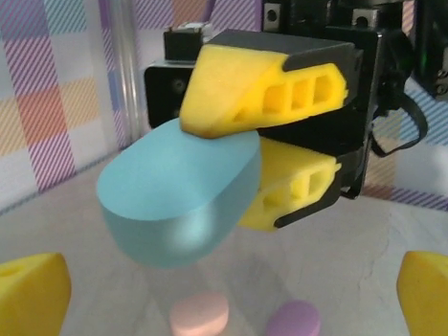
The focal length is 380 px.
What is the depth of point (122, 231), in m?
0.102
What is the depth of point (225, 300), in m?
0.375
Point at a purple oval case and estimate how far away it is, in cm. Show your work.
Location: (294, 329)
Endpoints: (266, 330), (319, 330)
Size in the image = 319 - 266 = 53 px
Physical size: about 4.8 cm
Distance = focal length * physical size / size in the image = 380 * 4.8 / 53 = 34.4 cm
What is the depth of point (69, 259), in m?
0.475
